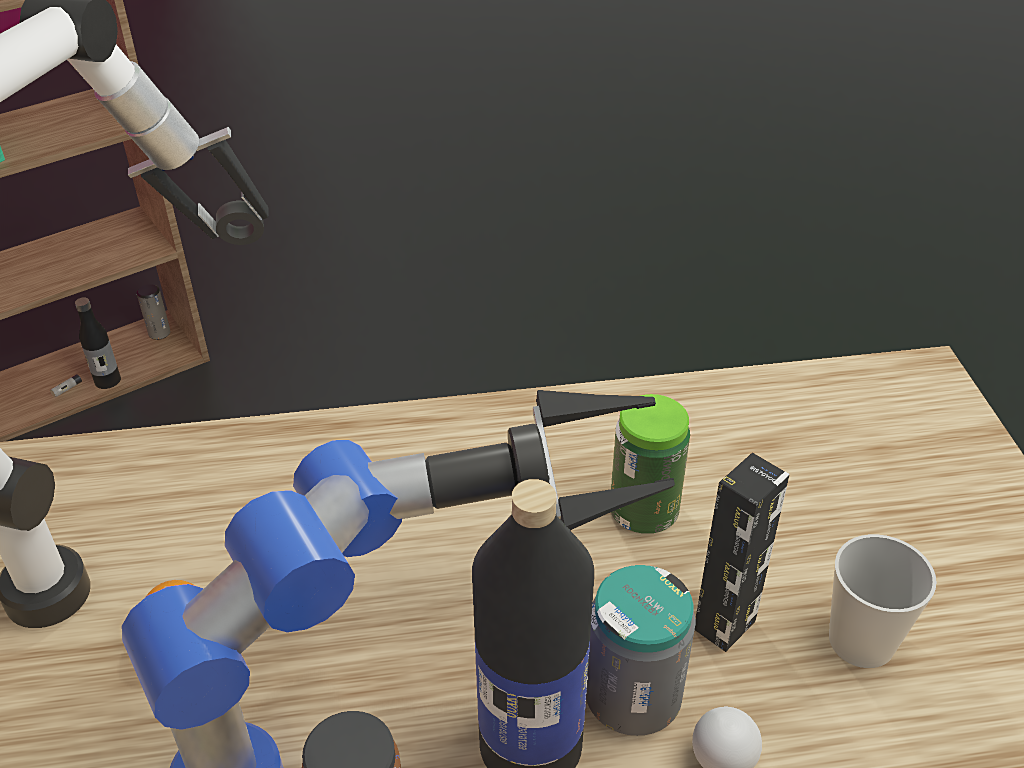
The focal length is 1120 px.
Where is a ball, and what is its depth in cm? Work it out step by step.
Position in the image: (726, 739)
Endpoints: (692, 737), (760, 737)
Apparent size = 760 − 692 = 68 px
Physical size ≈ 5.4 cm
Depth = focal length × physical size ÷ apparent size = 1120 × 5.4 ÷ 68 = 88.9 cm
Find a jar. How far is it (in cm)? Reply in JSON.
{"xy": [649, 460], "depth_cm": 105.5}
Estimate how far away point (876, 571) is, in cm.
101.9
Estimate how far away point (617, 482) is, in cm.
110.3
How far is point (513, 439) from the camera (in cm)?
94.1
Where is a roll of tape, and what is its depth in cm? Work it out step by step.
Position in the image: (236, 232)
Endpoints: (216, 223), (263, 223)
Apparent size = 263 − 216 = 47 px
Physical size ≈ 5.4 cm
Depth = focal length × physical size ÷ apparent size = 1120 × 5.4 ÷ 47 = 128.7 cm
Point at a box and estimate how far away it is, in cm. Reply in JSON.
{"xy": [739, 549], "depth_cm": 93.5}
